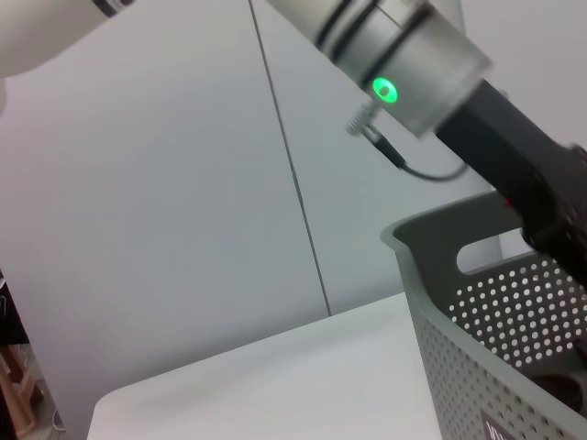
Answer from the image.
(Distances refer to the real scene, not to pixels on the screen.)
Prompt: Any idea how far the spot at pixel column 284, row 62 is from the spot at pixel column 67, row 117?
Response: Roughly 29.5 centimetres.

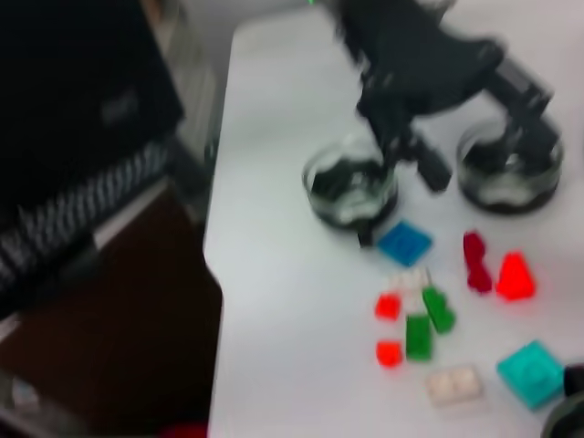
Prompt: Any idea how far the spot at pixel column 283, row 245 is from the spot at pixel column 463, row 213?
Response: Roughly 14.7 centimetres.

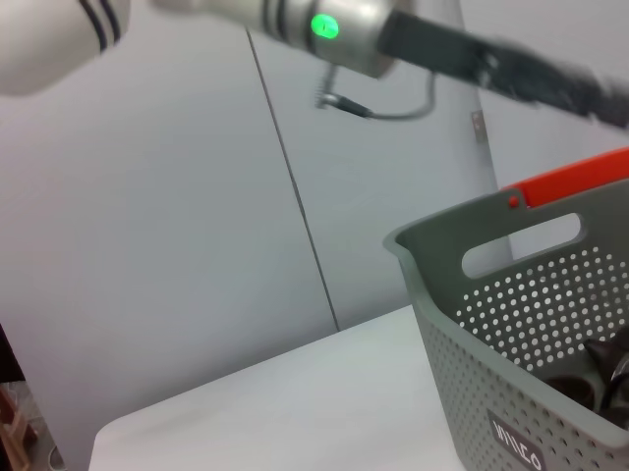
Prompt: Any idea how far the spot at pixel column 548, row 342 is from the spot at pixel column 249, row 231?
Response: Roughly 42.8 centimetres.

